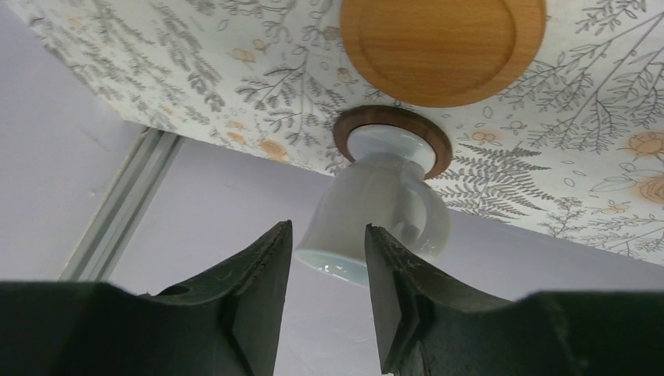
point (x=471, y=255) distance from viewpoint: 351 millimeters.
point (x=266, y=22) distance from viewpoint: 184 millimeters.
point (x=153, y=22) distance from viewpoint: 212 millimeters.
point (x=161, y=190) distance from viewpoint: 397 millimeters.
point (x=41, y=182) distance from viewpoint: 306 millimeters.
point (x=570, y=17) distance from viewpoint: 133 millimeters.
